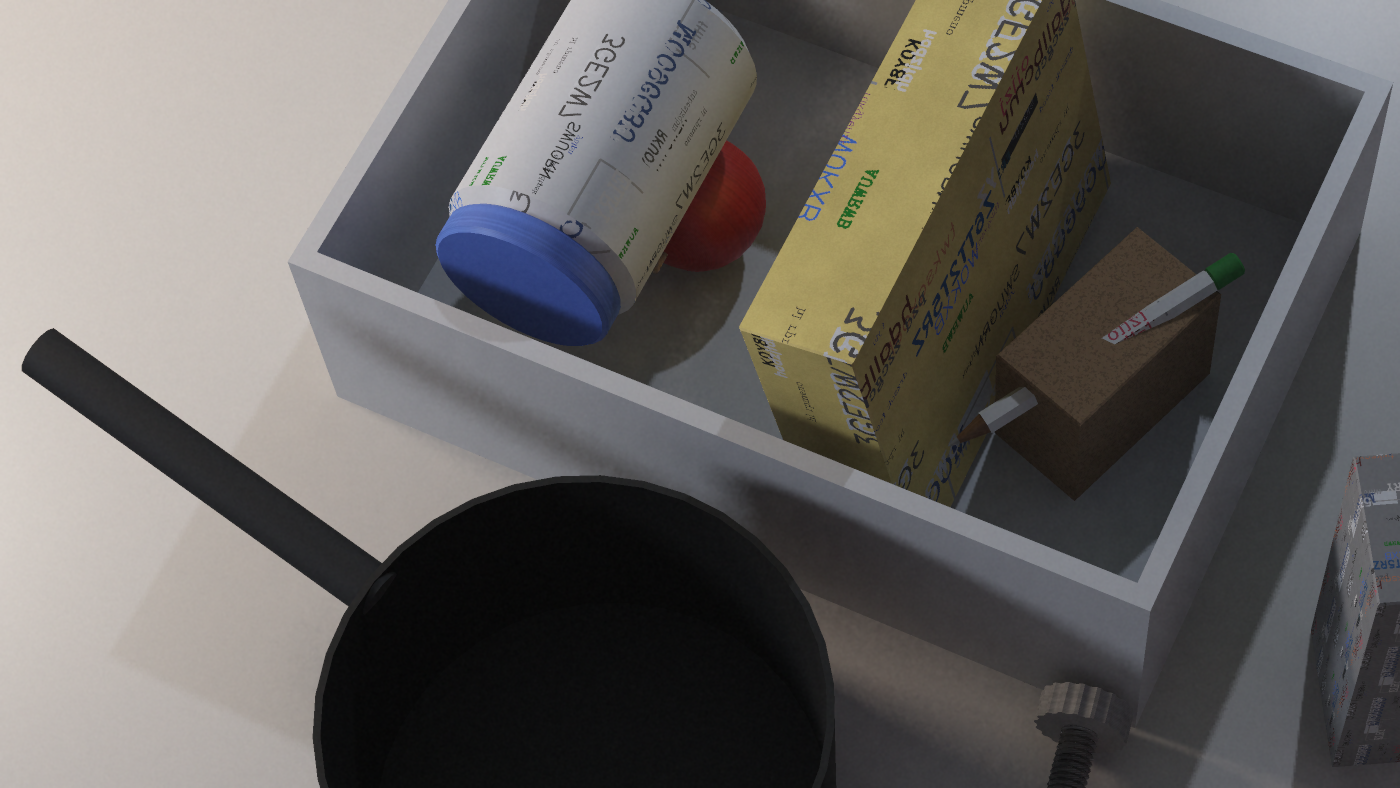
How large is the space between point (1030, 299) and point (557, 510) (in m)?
0.237

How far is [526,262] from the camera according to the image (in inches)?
51.08

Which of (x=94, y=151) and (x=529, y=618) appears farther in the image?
(x=94, y=151)

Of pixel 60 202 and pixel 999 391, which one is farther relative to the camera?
pixel 60 202

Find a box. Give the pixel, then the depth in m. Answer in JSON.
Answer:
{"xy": [1102, 375], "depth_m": 1.322}

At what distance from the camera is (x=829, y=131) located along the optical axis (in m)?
1.471

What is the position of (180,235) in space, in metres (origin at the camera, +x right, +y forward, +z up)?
(-0.238, 1.473, 0.072)

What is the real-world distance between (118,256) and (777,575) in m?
0.390

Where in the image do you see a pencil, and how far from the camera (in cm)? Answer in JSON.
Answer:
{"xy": [1119, 334], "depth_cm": 132.9}

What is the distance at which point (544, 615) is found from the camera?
4.488 ft

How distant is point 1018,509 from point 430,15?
0.377 m

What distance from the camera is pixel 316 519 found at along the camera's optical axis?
127.1 cm

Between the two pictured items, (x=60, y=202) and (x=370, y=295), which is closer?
(x=370, y=295)

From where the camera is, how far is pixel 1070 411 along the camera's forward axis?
51.79 inches

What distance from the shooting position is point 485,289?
1337 millimetres

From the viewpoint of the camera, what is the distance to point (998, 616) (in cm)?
129.6

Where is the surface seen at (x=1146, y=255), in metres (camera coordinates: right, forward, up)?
(0.187, 1.347, 0.058)

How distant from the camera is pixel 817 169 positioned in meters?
1.462

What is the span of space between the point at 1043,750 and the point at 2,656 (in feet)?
1.461
